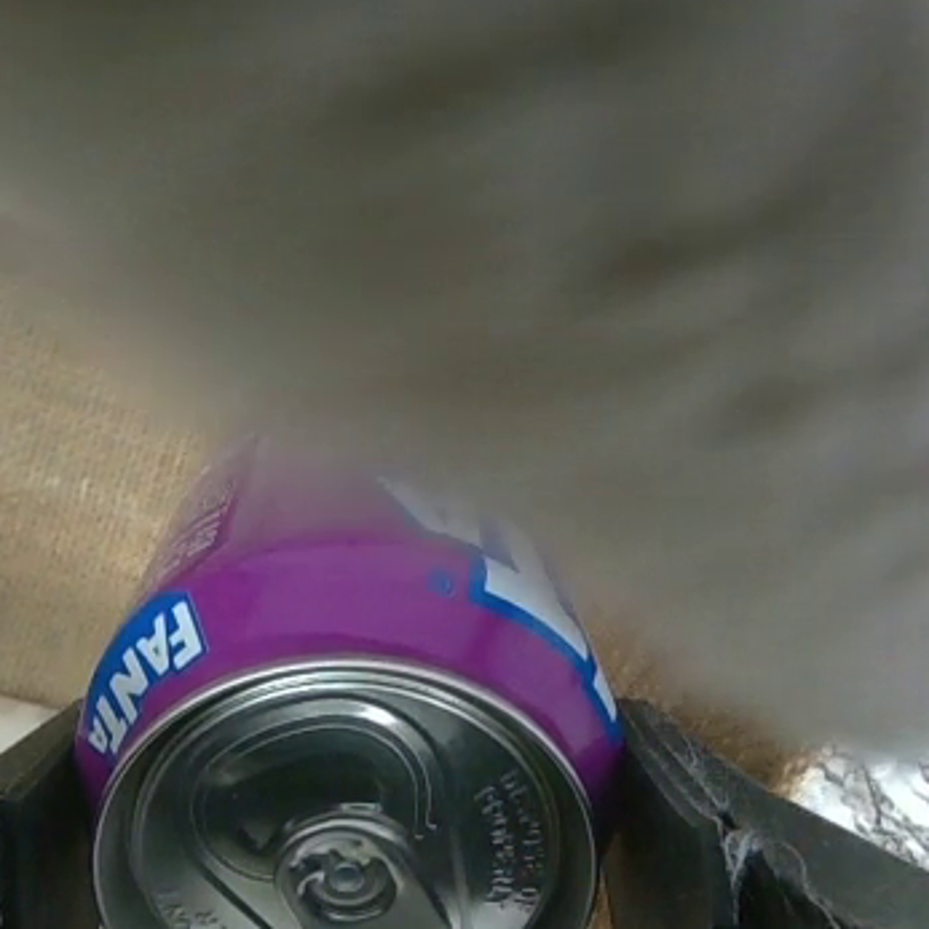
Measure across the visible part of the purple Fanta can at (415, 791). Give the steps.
Real span: about 5.8 cm
Opposite edges: (88, 699), (596, 842)
Span in pixels = sqrt((596 - 88)^2 + (842 - 699)^2) = 528 px
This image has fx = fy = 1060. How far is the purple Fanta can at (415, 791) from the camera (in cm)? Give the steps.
Depth = focal length * real span / span in pixels = 1060 * 5.8 / 528 = 11.6 cm
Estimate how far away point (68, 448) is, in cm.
25.5
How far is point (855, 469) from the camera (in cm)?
29.3
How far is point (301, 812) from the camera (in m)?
0.113
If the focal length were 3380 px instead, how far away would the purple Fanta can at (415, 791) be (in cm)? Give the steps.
Depth = focal length * real span / span in pixels = 3380 * 5.8 / 528 = 37.1 cm
